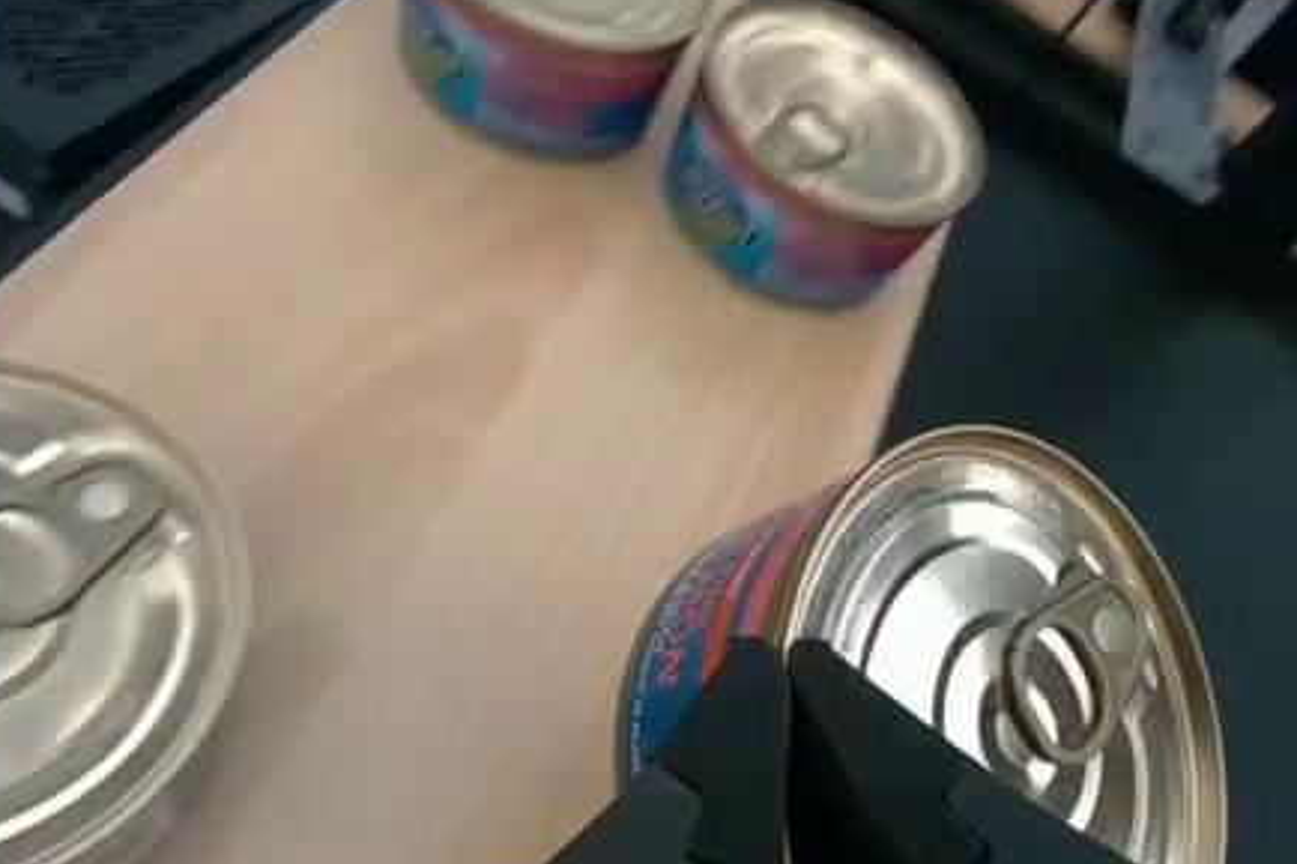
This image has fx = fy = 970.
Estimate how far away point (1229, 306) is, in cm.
46.4
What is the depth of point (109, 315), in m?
0.21
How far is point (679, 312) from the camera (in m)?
0.27
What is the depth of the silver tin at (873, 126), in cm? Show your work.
Actual size ≈ 8.7 cm
Edge pixels: (708, 36), (978, 183)
Size in pixels = √((978 − 708)² + (183 − 36)²) = 307 px
Distance from the camera = focal length × actual size ÷ size in pixels = 970 × 8.7 ÷ 307 = 27.5 cm
